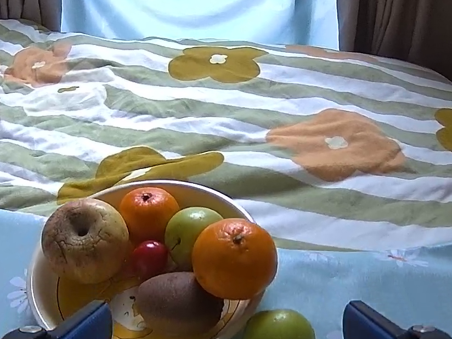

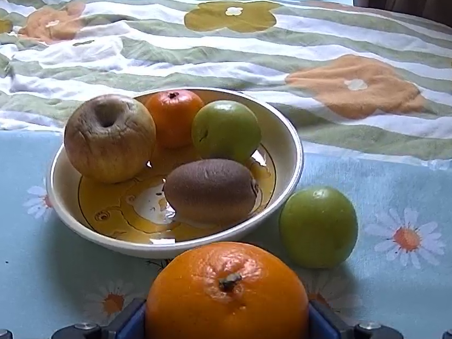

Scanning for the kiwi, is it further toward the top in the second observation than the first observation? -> yes
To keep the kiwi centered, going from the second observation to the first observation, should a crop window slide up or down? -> down
